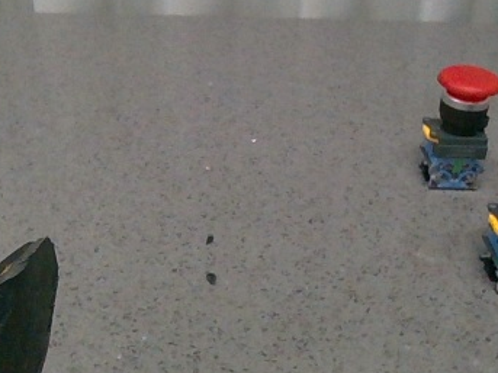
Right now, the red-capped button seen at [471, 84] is 287 mm from the gripper tips.
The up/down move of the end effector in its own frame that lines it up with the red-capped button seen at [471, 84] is 82 mm down.
